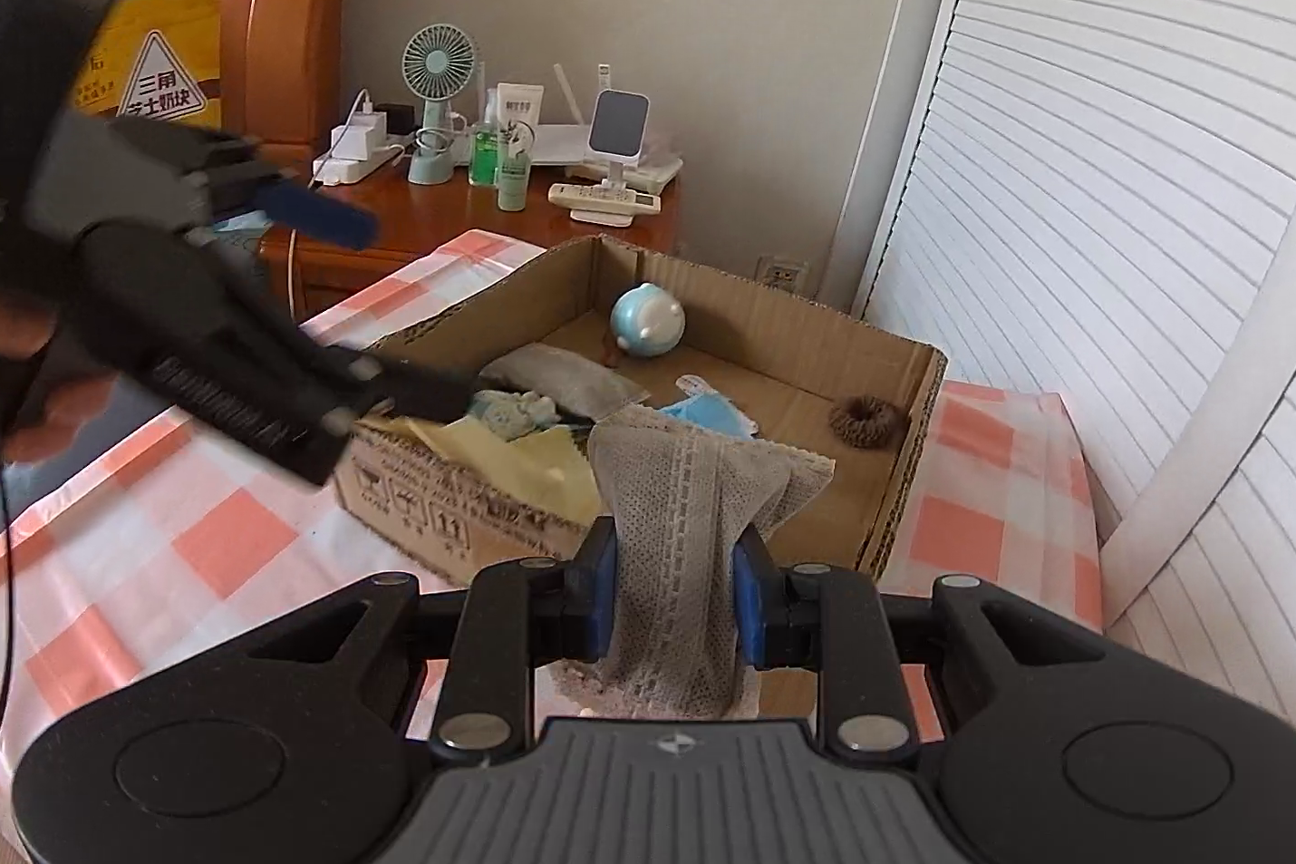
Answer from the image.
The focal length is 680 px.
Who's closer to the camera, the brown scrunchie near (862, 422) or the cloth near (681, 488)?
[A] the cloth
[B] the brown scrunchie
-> [A] the cloth
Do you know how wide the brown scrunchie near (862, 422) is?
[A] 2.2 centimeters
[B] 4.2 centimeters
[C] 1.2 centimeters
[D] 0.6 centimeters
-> [B] 4.2 centimeters
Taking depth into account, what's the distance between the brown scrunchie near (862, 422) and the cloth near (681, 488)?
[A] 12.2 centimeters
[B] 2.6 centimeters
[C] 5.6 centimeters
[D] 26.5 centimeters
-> [D] 26.5 centimeters
